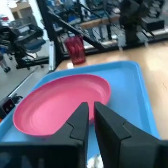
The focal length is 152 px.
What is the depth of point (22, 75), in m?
3.353
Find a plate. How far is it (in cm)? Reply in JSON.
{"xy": [64, 104], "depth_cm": 41.2}
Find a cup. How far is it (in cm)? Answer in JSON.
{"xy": [75, 49], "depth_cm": 68.6}
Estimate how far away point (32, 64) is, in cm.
91.6
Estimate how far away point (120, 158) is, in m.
0.064
